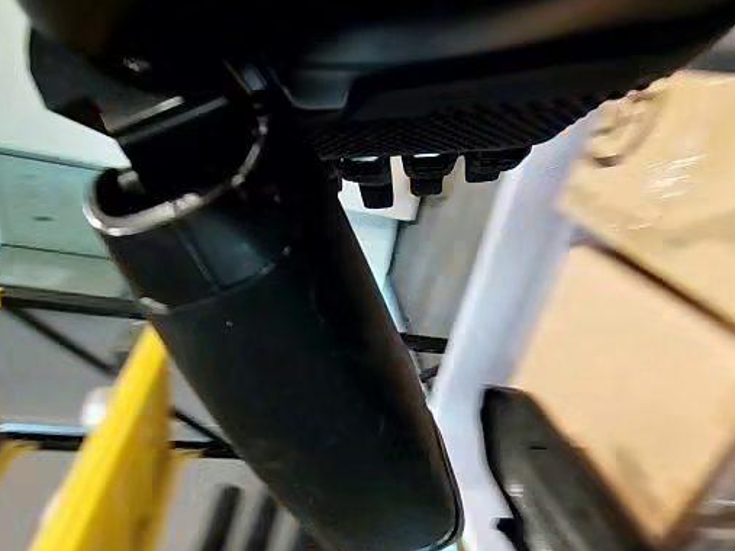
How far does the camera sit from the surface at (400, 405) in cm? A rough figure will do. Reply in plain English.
That's 8 cm.
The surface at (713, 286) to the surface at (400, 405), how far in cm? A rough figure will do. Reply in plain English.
Estimated: 28 cm.
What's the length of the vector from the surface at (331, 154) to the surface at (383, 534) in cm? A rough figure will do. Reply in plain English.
I'd say 8 cm.
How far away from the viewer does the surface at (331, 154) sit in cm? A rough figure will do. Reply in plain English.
Roughly 9 cm.
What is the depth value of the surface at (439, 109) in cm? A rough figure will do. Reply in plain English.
It's 6 cm away.
